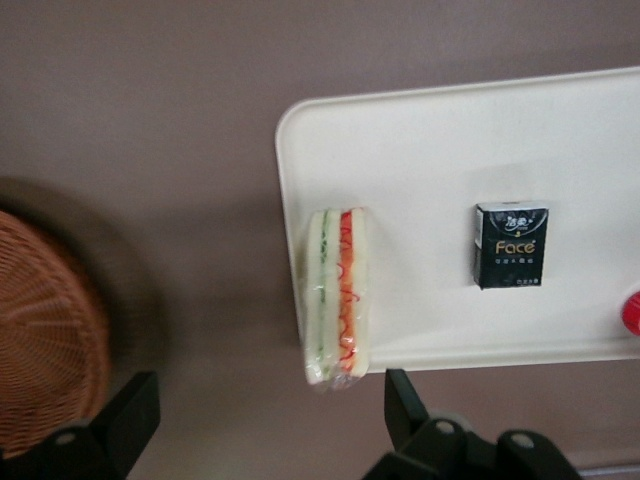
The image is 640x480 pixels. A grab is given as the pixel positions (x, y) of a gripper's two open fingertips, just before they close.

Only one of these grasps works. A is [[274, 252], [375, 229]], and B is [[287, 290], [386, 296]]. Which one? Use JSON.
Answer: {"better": "B", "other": "slips"}

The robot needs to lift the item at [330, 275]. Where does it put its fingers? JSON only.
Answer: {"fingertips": [[292, 302], [382, 303]]}

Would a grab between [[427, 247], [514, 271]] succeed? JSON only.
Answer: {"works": false, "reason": "finger_hits_object"}

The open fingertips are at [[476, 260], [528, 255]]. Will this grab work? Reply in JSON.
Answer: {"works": false, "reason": "too_narrow"}

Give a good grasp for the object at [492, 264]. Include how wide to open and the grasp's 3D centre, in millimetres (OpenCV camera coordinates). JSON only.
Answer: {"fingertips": [[458, 236], [546, 259]], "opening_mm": 84, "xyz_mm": [162, 3, 347]}

